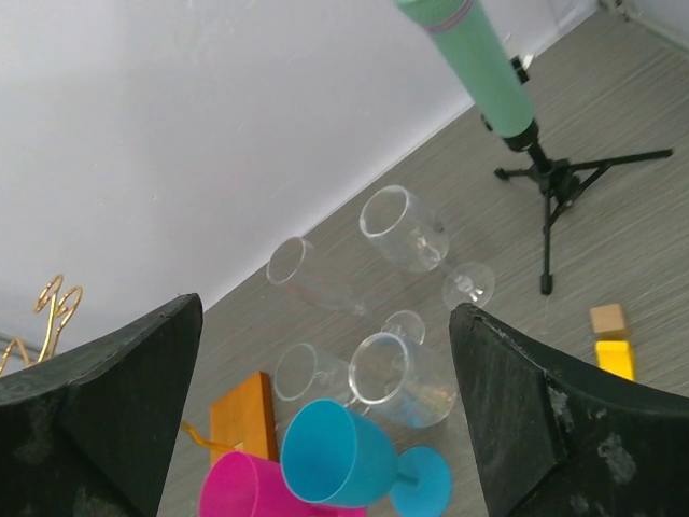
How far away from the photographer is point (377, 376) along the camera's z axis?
1.263ft

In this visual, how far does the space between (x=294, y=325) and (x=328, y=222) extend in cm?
19.2

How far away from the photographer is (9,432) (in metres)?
0.061

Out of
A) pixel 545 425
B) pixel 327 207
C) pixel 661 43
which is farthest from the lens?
pixel 327 207

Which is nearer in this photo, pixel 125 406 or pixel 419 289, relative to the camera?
pixel 125 406

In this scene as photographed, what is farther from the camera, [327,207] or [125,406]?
[327,207]

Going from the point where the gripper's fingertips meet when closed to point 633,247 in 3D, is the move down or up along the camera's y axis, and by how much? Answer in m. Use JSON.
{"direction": "up", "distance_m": 0.028}

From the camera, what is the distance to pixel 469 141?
0.685m

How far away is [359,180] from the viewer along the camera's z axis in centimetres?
81.6

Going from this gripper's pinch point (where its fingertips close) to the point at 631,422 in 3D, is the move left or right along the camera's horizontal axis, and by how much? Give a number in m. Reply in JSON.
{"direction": "right", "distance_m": 0.045}

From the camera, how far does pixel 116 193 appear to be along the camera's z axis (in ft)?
2.452

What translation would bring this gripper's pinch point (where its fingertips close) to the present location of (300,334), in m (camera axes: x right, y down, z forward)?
(-0.061, 0.101, 0.574)

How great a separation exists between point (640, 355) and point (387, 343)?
0.759 feet

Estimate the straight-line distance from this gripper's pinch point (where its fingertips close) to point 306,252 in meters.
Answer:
0.306

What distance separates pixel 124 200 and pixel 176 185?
0.091m

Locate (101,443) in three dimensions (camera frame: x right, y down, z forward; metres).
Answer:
(-0.046, 0.035, 0.087)

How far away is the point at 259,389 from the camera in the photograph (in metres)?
0.695

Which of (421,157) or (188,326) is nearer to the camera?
(188,326)

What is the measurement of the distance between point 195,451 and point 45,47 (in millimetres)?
628

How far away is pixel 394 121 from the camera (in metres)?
0.751

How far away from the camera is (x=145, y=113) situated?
2.188 feet

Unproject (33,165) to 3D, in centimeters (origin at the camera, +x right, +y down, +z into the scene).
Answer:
(-47.1, -14.1, 68.7)

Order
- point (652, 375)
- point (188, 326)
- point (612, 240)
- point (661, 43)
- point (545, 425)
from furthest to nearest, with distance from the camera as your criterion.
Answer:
point (661, 43)
point (612, 240)
point (652, 375)
point (188, 326)
point (545, 425)

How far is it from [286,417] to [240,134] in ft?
1.409

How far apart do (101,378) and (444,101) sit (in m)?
0.742

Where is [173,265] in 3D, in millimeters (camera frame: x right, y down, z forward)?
(-325, 13, 877)

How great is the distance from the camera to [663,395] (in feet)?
0.258
